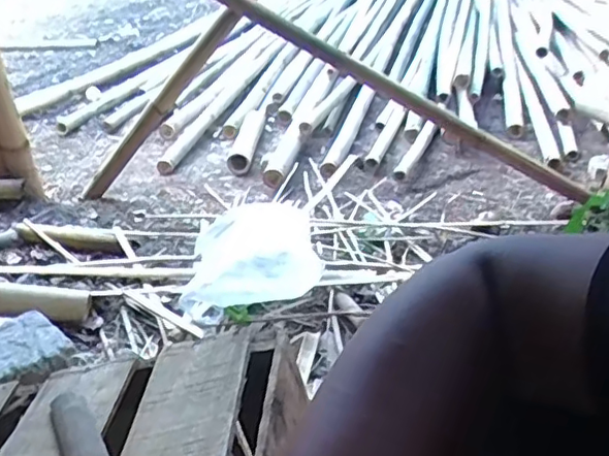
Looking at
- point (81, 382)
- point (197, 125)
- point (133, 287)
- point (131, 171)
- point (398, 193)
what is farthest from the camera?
point (197, 125)

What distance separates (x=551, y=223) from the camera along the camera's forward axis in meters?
1.57

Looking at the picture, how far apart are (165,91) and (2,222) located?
1.949 feet

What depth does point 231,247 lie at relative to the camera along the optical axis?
1.37 meters

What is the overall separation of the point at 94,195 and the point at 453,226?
108.5cm

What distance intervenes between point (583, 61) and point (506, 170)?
824 mm

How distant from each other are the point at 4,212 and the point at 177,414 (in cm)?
153.2

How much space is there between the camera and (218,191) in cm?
193.8

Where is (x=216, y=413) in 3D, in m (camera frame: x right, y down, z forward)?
(-0.069, 0.145, 0.504)

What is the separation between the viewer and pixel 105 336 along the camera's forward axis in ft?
4.43

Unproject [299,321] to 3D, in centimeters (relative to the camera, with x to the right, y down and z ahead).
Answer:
(-1.0, 19.4, 134.0)

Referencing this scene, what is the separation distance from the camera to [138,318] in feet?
4.57

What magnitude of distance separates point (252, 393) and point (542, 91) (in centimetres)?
219.7

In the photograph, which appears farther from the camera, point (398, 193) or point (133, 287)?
point (398, 193)

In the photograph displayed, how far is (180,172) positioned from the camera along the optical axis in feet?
6.97

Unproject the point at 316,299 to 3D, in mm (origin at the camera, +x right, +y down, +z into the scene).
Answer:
(25, 153, 1379)

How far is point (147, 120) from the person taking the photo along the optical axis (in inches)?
69.33

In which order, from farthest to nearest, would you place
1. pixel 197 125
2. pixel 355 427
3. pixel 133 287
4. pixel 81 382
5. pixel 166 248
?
pixel 197 125, pixel 166 248, pixel 133 287, pixel 81 382, pixel 355 427

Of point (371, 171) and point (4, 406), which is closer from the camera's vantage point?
point (4, 406)

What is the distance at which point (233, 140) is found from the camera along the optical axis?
2335 millimetres

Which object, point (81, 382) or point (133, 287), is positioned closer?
point (81, 382)

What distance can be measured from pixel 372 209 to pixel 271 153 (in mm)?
569

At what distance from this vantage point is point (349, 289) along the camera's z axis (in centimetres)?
137.1
